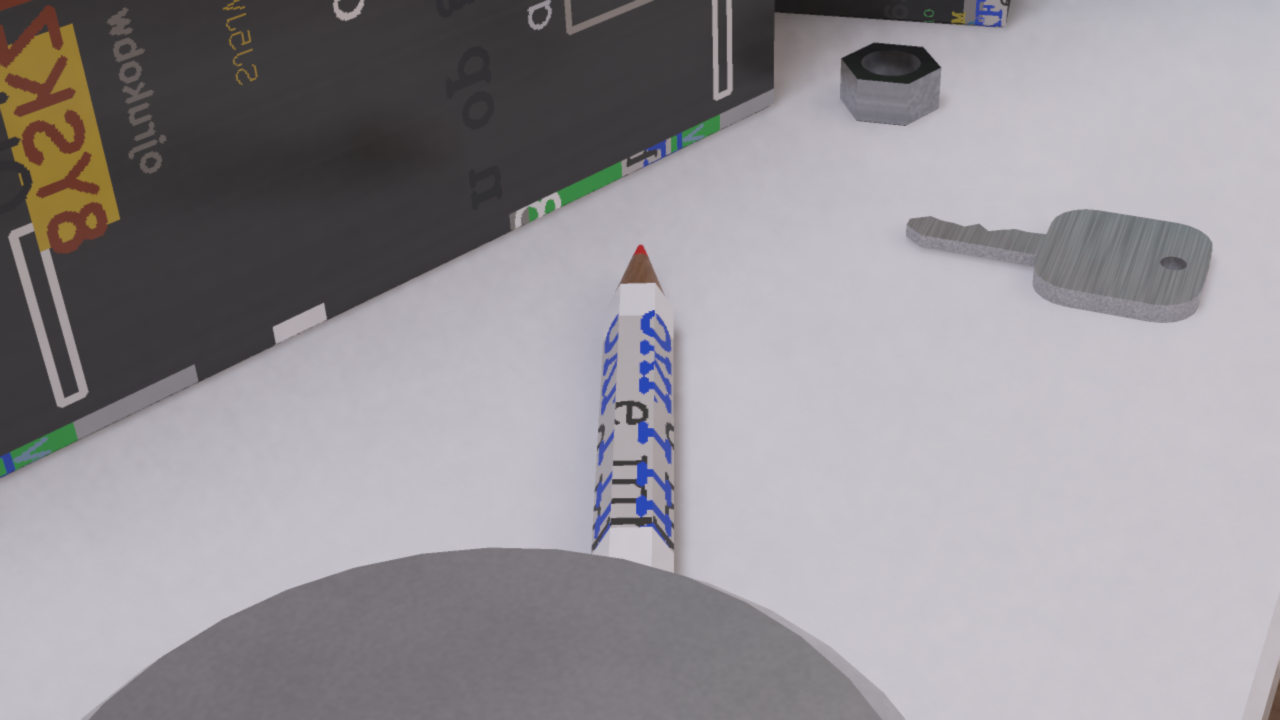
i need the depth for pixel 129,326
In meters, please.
roughly 0.243 metres
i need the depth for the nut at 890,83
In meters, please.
roughly 0.310 metres
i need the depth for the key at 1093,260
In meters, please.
roughly 0.268 metres
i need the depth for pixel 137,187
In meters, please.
roughly 0.235 metres
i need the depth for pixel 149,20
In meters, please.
roughly 0.226 metres
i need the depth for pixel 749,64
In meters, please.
roughly 0.312 metres
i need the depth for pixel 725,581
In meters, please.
roughly 0.216 metres
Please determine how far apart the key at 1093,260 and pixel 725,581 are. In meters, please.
roughly 0.090 metres
